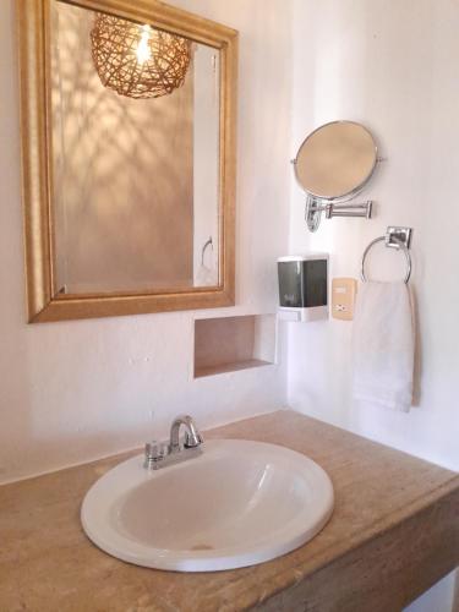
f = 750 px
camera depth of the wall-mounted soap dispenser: 1.9 m
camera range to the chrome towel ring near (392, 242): 1.7 m
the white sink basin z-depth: 1.6 m
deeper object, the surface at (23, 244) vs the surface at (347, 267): The surface at (347, 267)
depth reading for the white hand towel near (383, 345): 1.7 m
